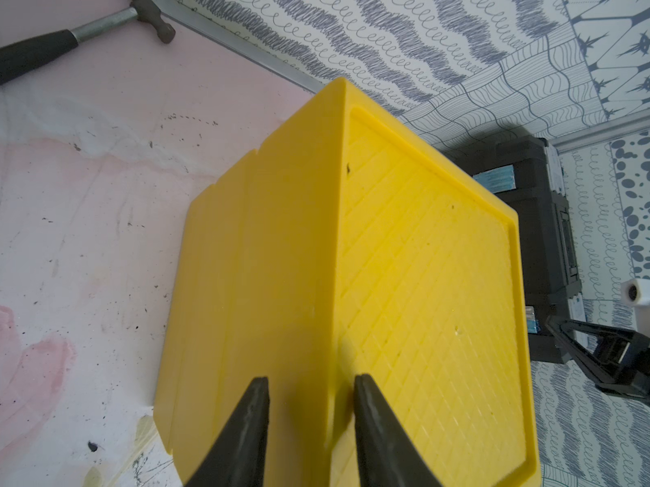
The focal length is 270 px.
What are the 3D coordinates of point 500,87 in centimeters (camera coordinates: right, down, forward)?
(27.6, -23.1, 44.0)

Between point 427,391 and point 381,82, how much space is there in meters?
0.42

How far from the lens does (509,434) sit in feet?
0.56

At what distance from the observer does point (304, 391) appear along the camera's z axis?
0.284ft

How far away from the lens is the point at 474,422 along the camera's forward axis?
147 millimetres

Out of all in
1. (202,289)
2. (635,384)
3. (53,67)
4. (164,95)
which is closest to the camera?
(202,289)

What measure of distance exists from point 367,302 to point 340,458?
0.151 ft

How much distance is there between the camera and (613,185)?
0.60 m

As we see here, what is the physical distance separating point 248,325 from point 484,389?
13.5cm

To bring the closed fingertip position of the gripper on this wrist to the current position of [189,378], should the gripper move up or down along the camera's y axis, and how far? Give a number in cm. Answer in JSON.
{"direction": "down", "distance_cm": 3.2}

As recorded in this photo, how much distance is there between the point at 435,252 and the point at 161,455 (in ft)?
0.90

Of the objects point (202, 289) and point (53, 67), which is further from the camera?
point (53, 67)

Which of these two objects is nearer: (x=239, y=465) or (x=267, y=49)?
(x=239, y=465)

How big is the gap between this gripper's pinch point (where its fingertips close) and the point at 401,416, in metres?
0.04

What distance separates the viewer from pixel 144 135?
254 mm

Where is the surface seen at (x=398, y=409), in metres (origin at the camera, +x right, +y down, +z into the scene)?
(0.029, 0.061, 0.110)

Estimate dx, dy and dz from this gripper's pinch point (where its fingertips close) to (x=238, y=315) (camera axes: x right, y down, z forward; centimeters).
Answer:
(-3.8, -1.6, 3.6)

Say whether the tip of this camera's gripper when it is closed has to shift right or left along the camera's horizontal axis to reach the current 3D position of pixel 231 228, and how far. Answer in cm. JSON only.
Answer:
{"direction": "left", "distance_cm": 5.3}

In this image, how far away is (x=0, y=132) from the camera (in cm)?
19.1

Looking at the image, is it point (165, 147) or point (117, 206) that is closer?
point (117, 206)

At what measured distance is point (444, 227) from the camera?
0.15m

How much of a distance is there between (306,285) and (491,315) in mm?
138

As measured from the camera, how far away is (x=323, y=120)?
0.11 meters

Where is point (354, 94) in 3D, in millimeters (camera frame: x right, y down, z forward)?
(12, -57, 110)

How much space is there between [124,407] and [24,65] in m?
0.27

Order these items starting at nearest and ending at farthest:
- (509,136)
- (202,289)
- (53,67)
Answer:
(202,289)
(53,67)
(509,136)

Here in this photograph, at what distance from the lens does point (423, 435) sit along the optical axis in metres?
0.12
